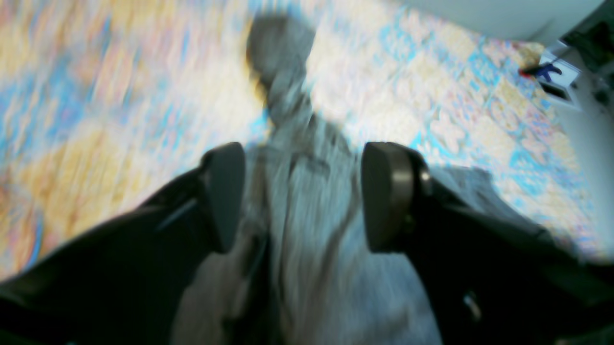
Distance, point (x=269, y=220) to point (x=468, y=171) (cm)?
33.3 centimeters

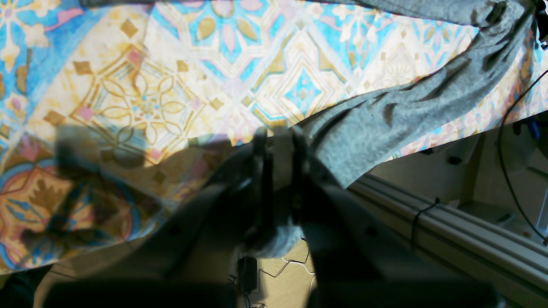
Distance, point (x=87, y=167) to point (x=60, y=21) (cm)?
8.2 centimeters

